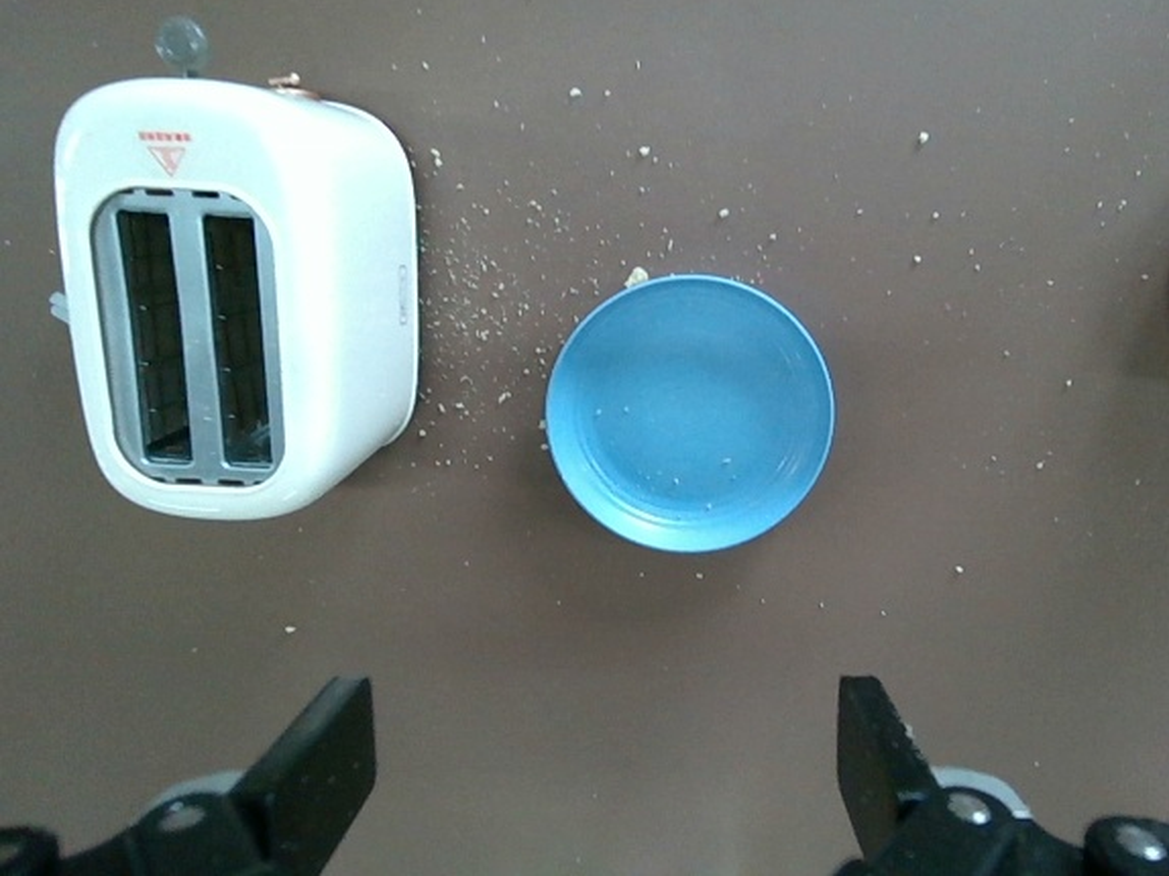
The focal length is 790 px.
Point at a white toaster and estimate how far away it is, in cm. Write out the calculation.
Location: (237, 219)
Opposite edges: (229, 83), (250, 519)
Span in pixels = √((250 − 229)² + (519 − 83)²) = 437 px
Actual span ≈ 21.4 cm
Distance from the camera = focal length × actual span / span in pixels = 790 × 21.4 / 437 = 38.7 cm
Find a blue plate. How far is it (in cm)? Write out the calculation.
Location: (689, 392)
Opposite edges: (590, 513), (789, 314)
Span in pixels = √((789 − 590)² + (513 − 314)²) = 281 px
Actual span ≈ 19.4 cm
Distance from the camera = focal length × actual span / span in pixels = 790 × 19.4 / 281 = 54.5 cm
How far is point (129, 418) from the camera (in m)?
0.396
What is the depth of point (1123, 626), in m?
0.606
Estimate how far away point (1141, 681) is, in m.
0.617
